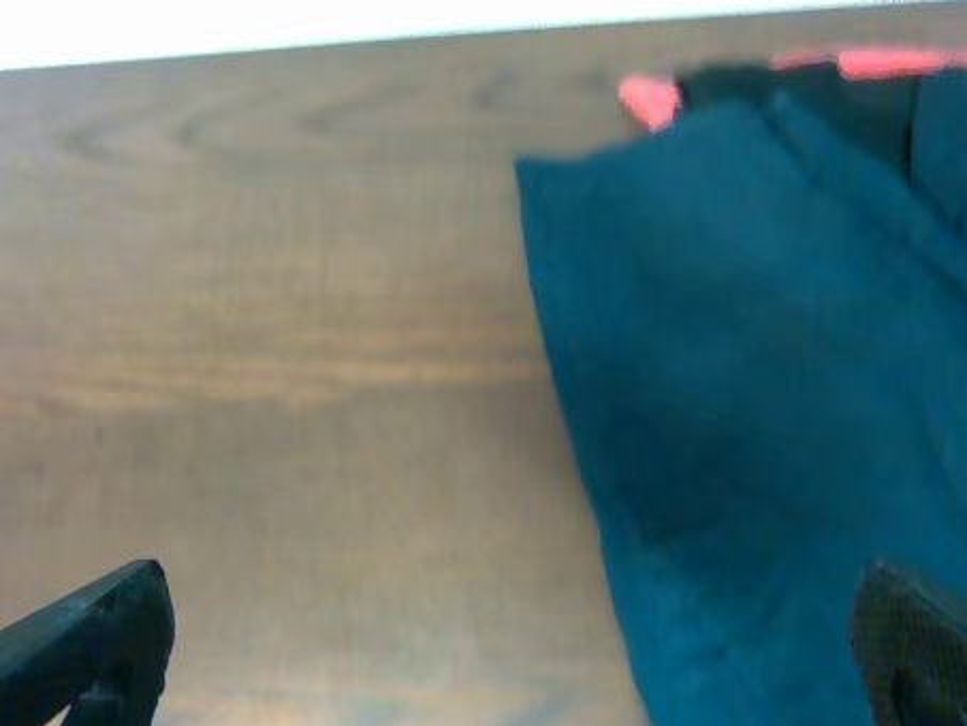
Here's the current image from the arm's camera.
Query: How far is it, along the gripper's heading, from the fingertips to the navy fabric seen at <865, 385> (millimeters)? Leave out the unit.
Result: 282
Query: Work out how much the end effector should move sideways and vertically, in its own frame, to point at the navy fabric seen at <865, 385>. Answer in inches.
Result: 8.0 right and 4.1 down
